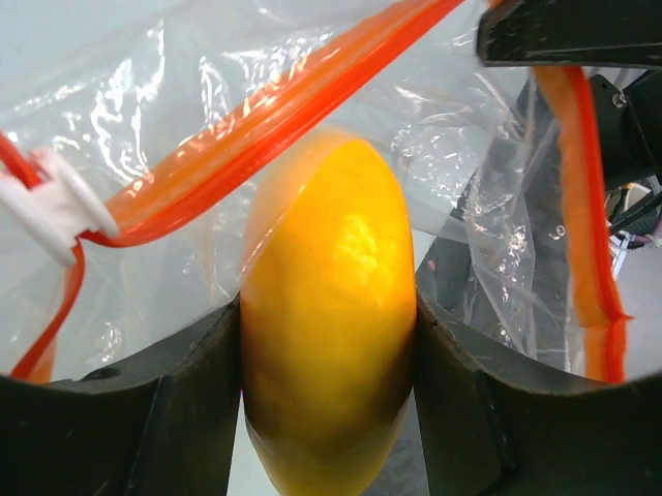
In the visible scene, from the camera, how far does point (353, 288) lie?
93 mm

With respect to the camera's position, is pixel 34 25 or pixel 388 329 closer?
pixel 388 329

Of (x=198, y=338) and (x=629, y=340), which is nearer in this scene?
(x=198, y=338)

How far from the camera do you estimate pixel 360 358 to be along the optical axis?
3.74 inches

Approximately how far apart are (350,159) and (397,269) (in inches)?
1.26

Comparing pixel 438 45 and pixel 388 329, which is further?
pixel 438 45

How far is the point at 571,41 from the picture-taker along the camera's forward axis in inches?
4.29

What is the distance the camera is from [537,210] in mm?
345

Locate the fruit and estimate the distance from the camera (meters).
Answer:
(330,300), 0.092 meters

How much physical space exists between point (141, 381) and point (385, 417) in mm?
64

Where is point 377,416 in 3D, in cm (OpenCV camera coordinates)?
(1.1, 4.4, 10.3)

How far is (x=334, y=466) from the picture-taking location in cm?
10.5

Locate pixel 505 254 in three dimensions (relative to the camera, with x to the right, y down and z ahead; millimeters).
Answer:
(145, 8, 336)

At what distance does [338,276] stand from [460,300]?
10.21 inches

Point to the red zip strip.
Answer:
(279, 114)

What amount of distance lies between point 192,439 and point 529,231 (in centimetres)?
32.9

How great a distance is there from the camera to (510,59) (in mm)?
116

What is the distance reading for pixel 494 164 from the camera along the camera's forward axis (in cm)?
33.3

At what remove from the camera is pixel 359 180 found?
0.105 m
